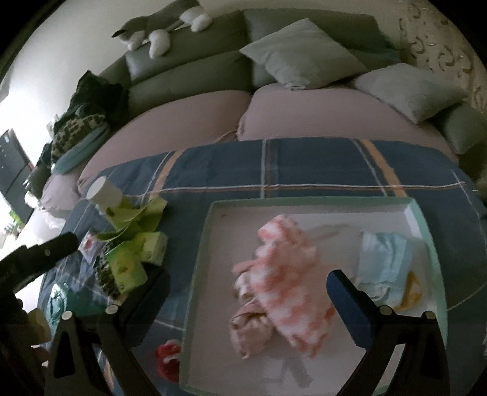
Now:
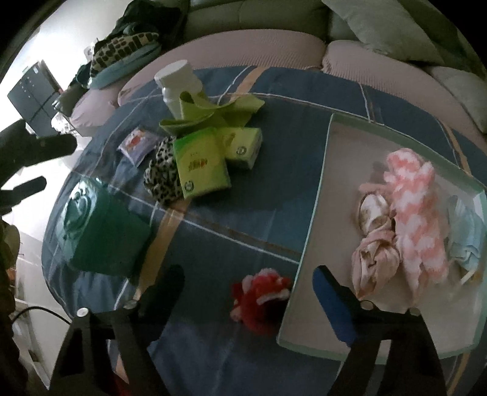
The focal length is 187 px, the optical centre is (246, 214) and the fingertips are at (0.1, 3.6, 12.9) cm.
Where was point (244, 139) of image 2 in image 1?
[150, 244]
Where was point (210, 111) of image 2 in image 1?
[127, 223]
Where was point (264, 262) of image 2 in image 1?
[173, 334]
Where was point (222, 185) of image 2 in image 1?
[140, 283]
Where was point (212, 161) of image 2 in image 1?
[130, 267]
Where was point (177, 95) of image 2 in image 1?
[104, 210]
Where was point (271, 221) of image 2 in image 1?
[176, 304]
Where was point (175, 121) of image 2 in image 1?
[105, 235]
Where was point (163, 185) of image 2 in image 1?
[109, 284]
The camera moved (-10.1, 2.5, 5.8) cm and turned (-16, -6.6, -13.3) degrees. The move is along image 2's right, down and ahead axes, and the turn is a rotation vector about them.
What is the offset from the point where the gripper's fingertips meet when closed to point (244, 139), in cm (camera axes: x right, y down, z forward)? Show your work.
In image 1: (150, 244)
Lens distortion: too large to triangulate
Depth ≈ 18.5 cm
Right of the camera ≈ -0.3 cm
Down from the camera ≈ -7.8 cm
From the fingertips = (right, down, depth) - fingertips = (-0.3, -7.8, 18.5) - (0.1, 3.6, 12.9) = (-0.4, -11.4, 5.6) cm
Would closing now pinch that exact spot? no
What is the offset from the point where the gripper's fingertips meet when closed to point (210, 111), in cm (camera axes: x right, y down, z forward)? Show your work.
In image 1: (127, 223)
Lens distortion: too large to triangulate
Depth ≈ 19.0 cm
Right of the camera ≈ -4.2 cm
Down from the camera ≈ -11.9 cm
From the fingertips = (right, down, depth) - fingertips = (-4.2, -11.9, 19.0) - (0.1, 3.6, 12.9) = (-4.3, -15.5, 6.1) cm
Would closing now pinch that exact spot? no
